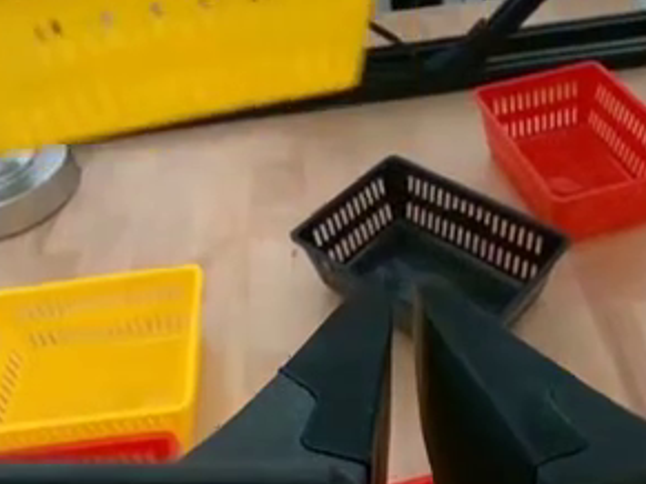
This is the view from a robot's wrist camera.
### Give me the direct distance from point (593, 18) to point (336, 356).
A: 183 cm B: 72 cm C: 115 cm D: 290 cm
B: 72 cm

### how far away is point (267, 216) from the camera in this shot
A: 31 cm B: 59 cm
B: 59 cm

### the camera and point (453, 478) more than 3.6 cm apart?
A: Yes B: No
A: Yes

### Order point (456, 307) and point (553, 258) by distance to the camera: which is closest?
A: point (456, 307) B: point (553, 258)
A: point (456, 307)

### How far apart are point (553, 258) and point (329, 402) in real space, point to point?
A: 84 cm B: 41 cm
B: 41 cm

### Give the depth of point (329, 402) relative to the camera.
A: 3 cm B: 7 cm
B: 7 cm

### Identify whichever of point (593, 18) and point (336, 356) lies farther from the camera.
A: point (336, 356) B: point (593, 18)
B: point (593, 18)

